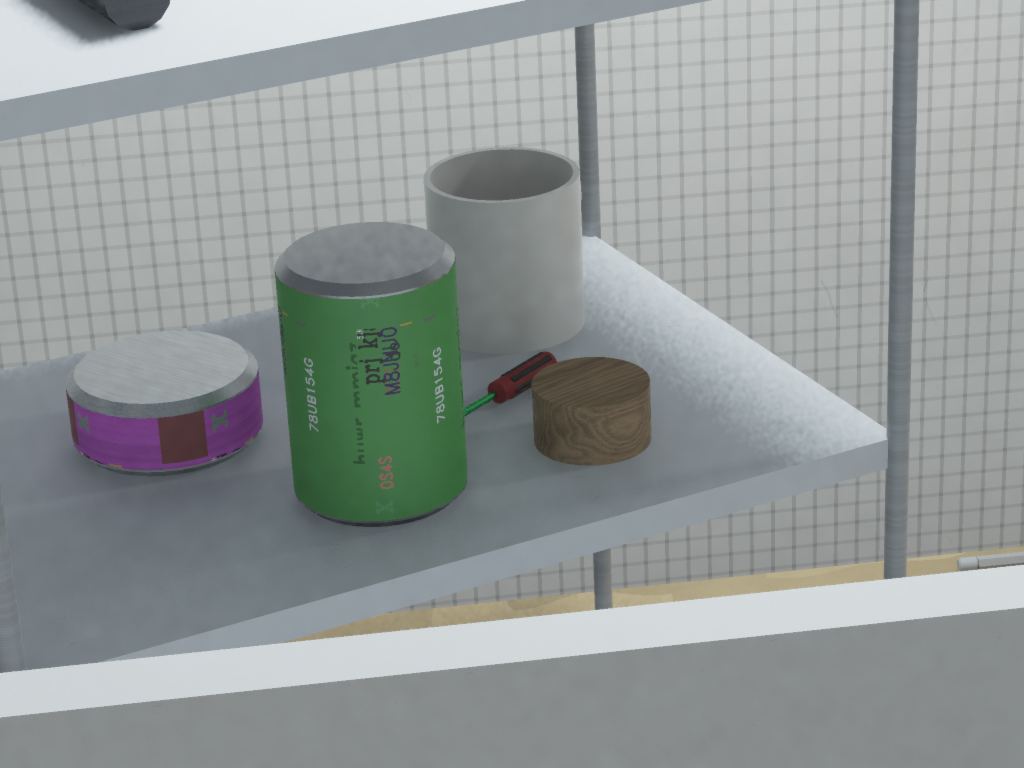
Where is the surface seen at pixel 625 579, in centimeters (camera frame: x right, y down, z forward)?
(7.8, 13.5, 182.0)

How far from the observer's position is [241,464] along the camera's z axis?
1154 millimetres

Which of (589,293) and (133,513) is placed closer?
(133,513)

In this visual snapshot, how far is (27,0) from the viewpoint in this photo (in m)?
1.01

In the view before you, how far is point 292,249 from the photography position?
3.559 ft

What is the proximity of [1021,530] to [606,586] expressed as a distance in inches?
19.19

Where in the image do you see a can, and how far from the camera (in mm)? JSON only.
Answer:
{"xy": [372, 372], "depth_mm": 1062}

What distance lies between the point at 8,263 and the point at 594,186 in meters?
0.47

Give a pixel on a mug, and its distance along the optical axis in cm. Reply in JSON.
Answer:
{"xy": [511, 245], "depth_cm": 122.4}

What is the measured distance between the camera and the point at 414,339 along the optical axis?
106.2 centimetres

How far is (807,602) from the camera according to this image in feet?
2.10

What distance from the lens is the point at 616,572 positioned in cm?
181.6

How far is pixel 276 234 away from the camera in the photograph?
1.68 meters

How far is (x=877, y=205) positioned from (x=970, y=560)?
30.0cm

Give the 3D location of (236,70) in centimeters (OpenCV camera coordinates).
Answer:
(-9.8, -11.2, 94.3)

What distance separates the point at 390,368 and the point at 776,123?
687 mm

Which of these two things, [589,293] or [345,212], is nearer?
[589,293]

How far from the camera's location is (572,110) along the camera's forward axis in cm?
167.1

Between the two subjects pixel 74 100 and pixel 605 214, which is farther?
pixel 605 214
